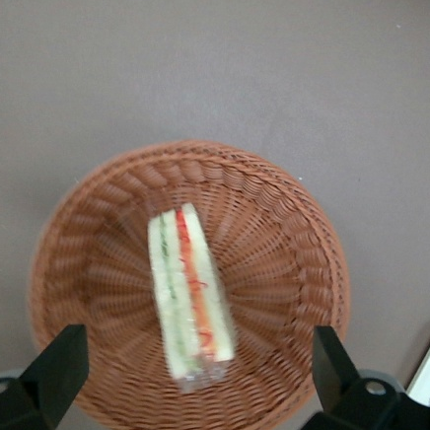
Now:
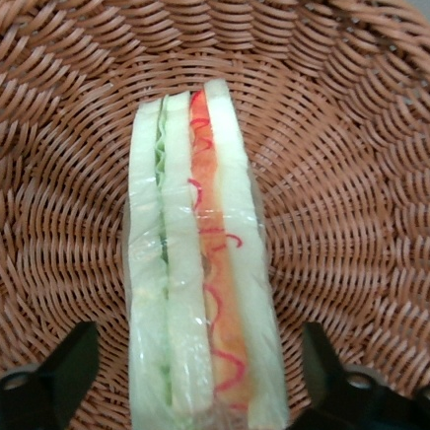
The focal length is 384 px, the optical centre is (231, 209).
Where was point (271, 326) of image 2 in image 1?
[222, 321]
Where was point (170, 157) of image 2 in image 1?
[169, 248]
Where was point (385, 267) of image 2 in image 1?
[296, 286]
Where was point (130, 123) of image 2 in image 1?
[144, 226]
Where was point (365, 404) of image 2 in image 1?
on the gripper
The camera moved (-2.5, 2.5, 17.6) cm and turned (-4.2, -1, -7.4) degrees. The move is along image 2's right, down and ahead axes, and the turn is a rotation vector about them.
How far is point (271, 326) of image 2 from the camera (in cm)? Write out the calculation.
Same point in image 1: (222, 321)
Lens distortion: small
With the camera's turn undone = (222, 321) rotated by (4.2, 1, 7.4) degrees = (217, 289)
Shift in x = 217 - 271 = -54 px
Pixels from centre = 217 - 231 = -14 px
Depth = (focal length * move right - pixels from centre * move ahead) / shift = (384 * (-2.5) - (-14) * 17.6) / (-54) = (-960 - (-246.4)) / (-54) = -713.6 / (-54) = 13.2 cm
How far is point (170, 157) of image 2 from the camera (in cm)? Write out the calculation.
Same point in image 1: (169, 248)
Lens distortion: small
With the camera's turn undone = (169, 248) rotated by (4.2, 1, 7.4) degrees = (173, 212)
Shift in y = 212 - 157 = 55 px
Pixels from centre = 212 - 209 = 3 px
Depth = (focal length * move down - pixels from centre * move ahead) / shift = (384 * 2.5 - 3 * 17.6) / 55 = (960 - 52.8) / 55 = 907.2 / 55 = 16.5 cm
